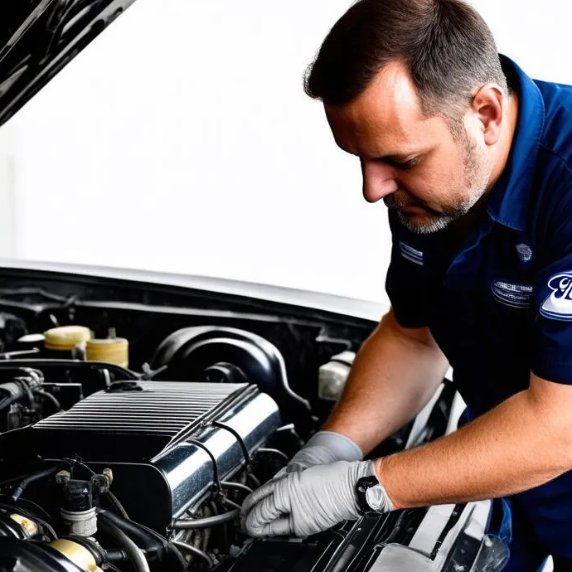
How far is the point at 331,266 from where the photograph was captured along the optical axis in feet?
16.9

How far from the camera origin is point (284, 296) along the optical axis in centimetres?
223

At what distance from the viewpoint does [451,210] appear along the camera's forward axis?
1.49 m

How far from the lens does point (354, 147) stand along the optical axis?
1.43 meters

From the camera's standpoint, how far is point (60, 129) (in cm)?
542

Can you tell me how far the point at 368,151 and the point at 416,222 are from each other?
0.62 ft

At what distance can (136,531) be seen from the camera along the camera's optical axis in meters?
1.29

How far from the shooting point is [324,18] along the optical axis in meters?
4.97

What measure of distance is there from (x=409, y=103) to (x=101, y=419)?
0.65m

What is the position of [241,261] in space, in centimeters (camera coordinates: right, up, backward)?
(-24, 13, -527)

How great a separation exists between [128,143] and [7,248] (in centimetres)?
92

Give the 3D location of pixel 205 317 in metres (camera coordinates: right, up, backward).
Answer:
(-0.17, -0.07, -2.14)

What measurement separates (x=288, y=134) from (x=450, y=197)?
3.73 metres

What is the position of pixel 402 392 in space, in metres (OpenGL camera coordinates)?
(0.21, -0.19, -1.77)

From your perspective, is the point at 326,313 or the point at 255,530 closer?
the point at 255,530

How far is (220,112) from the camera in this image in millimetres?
5187

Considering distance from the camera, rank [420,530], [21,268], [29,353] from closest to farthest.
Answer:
[420,530] < [29,353] < [21,268]

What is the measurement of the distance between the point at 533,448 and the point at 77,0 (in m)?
0.90

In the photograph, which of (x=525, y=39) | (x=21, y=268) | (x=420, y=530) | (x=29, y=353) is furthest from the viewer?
(x=525, y=39)

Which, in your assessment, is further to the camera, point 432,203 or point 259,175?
point 259,175

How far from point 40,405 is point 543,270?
0.89 m

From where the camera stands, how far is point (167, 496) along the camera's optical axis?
1314 millimetres
